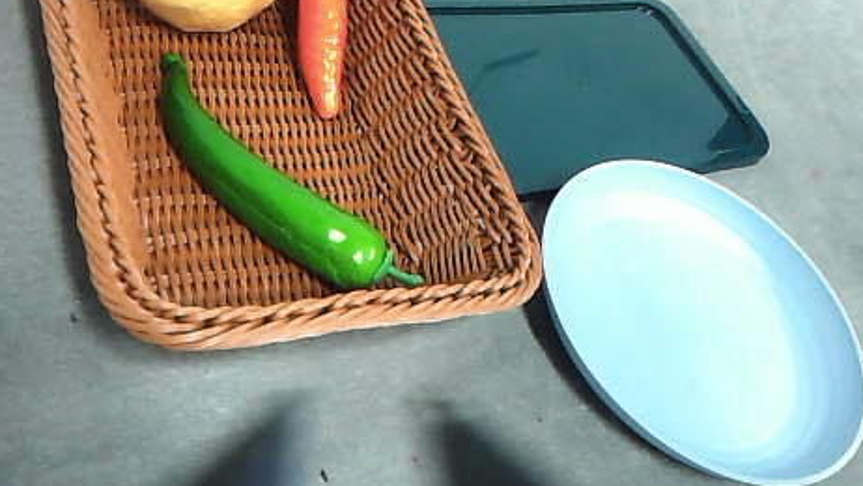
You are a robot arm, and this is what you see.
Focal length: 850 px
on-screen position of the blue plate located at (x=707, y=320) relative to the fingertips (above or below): Above.
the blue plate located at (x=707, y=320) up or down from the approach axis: Down.
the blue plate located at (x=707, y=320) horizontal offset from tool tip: 8 inches to the right.
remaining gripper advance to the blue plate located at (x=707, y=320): 12 inches.
